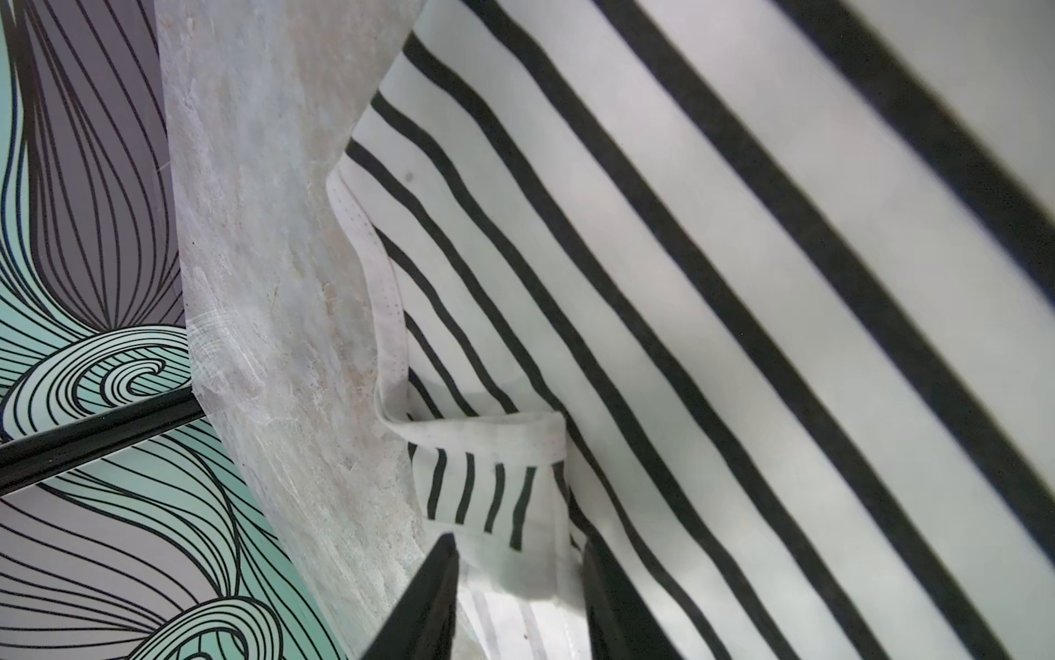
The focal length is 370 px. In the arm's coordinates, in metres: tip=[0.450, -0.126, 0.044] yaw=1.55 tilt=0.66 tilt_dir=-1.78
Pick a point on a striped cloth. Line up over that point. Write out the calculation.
Striped cloth: at (698, 221)
Spot straight below the gripper: (579, 476)
Offset right in the image ~ 0.024 m
Offset up in the image ~ 0.075 m
Image right, in the arm's axes = (cos(yaw), sin(yaw)) = (cos(1.55), sin(1.55)) = (0.021, 1.000)
Image up, in the arm's axes = (-sin(yaw), cos(yaw)) = (-1.000, 0.021)
Move = offset right * image right + offset up * image up = 0.024 * (0.021, 1.000) + 0.075 * (-1.000, 0.021) = (-0.074, 0.026) m
Goal = tip + move = (0.450, -0.126) + (-0.074, 0.026) = (0.376, -0.100) m
Length of the move = sqrt((-0.074)**2 + 0.026**2) = 0.078 m
Lined up before moving (within 0.02 m)? 0.078 >= 0.02, so no
